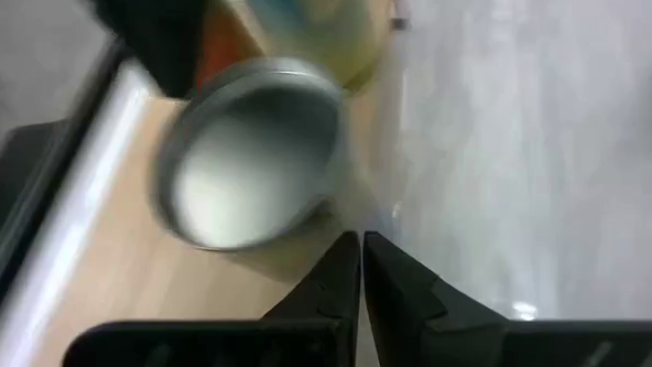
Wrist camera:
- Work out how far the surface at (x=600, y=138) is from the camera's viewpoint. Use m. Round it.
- 0.21 metres
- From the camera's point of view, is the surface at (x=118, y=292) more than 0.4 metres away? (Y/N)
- N
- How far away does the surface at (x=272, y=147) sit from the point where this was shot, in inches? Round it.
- 4 inches
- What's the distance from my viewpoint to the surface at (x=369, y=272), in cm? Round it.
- 9 centimetres
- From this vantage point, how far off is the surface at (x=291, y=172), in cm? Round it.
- 10 centimetres
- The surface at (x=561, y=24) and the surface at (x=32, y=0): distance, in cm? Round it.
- 370 centimetres
